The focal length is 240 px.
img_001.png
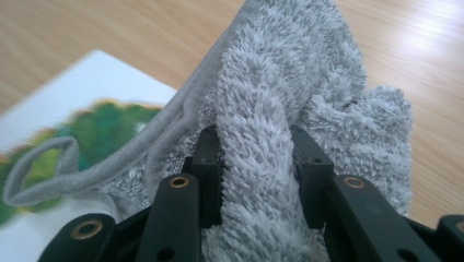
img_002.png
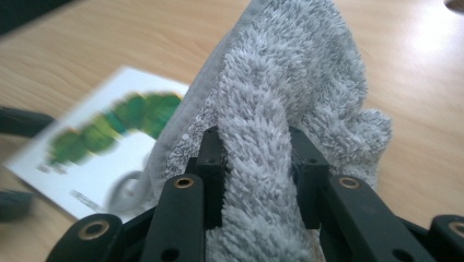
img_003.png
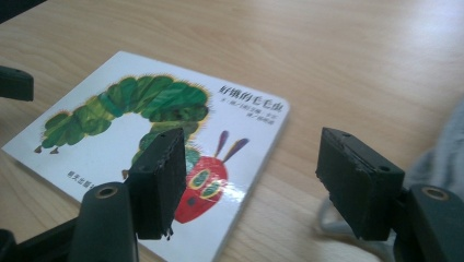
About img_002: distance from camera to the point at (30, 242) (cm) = 15.4
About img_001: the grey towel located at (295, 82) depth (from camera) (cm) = 10.1
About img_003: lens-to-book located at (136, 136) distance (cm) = 16.8
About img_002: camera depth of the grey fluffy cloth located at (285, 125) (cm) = 8.7
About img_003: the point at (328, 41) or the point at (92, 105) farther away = point at (328, 41)
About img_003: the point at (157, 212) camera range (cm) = 7.1
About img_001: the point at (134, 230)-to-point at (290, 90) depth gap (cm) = 3.6
